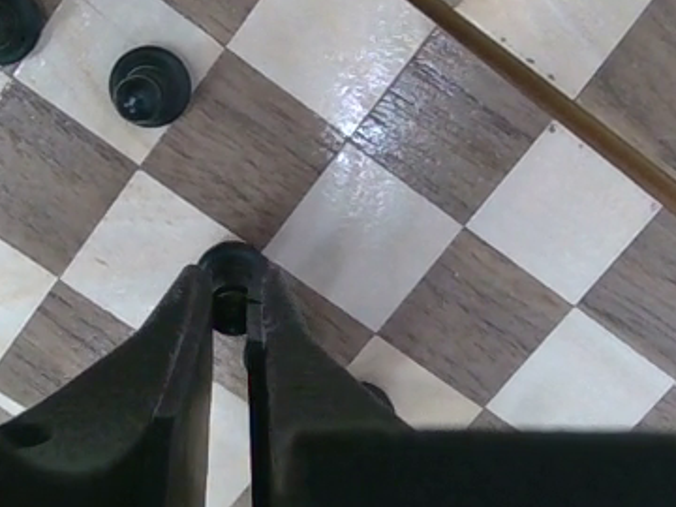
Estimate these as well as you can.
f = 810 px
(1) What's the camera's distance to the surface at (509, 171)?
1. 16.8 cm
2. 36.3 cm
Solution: 1
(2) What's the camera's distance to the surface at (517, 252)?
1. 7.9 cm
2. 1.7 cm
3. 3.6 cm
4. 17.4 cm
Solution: 4
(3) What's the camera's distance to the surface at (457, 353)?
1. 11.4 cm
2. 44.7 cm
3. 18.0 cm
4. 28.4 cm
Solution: 3
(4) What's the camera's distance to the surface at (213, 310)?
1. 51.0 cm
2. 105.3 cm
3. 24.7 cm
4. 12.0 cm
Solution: 4
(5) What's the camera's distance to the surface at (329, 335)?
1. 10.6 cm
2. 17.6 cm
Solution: 2
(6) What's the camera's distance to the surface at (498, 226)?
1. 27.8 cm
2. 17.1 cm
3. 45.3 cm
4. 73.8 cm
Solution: 2
